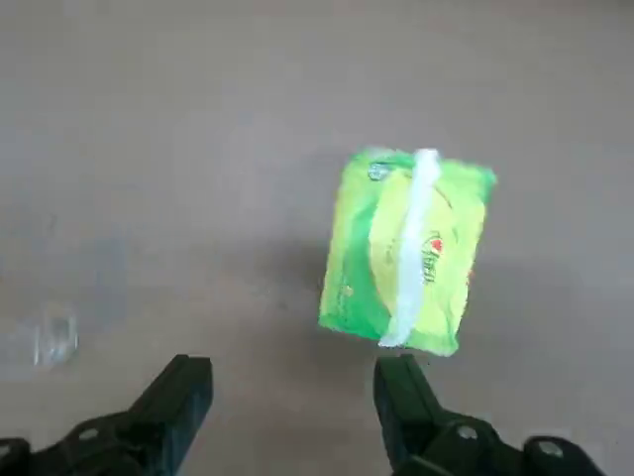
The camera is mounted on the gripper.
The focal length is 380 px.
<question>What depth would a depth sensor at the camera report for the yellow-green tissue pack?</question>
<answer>0.236 meters</answer>
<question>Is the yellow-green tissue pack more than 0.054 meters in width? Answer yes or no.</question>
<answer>yes</answer>
